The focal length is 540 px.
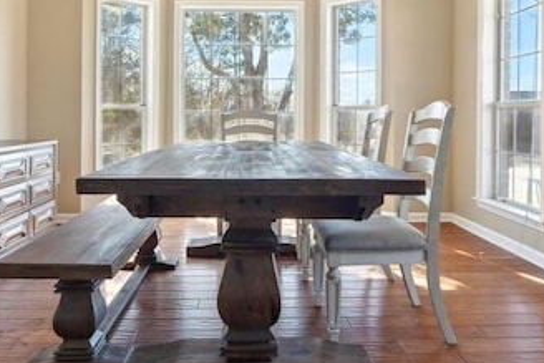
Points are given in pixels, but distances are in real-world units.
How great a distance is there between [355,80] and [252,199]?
3.56 metres

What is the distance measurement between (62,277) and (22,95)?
311cm

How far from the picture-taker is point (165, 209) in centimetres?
172

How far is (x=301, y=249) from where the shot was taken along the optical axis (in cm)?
335

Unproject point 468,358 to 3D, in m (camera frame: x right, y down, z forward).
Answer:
(0.75, 0.66, 2.18)

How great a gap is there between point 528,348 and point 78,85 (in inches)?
151

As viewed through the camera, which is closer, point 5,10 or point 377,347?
point 377,347

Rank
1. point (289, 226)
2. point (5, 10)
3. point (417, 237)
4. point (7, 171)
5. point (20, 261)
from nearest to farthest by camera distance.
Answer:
point (20, 261) → point (417, 237) → point (7, 171) → point (5, 10) → point (289, 226)

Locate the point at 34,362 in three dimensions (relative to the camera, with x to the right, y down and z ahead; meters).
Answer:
(-0.87, 0.65, 2.04)

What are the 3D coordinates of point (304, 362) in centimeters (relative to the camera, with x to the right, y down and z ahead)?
(11, 61, 194)

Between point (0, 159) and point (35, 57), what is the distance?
178 centimetres

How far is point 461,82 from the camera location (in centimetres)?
452

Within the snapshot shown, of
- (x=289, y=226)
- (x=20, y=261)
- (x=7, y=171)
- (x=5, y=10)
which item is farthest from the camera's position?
(x=289, y=226)

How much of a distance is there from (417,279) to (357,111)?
89.5 inches

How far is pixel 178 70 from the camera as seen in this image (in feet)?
17.0

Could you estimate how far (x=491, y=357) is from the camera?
2192mm

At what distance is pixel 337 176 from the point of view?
1.61 metres

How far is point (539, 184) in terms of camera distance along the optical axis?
3516 mm

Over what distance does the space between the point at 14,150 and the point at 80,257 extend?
1595 mm

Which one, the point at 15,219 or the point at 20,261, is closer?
the point at 20,261

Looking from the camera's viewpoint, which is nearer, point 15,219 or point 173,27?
point 15,219

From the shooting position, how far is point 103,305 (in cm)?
218

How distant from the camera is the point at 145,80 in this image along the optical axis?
5051mm
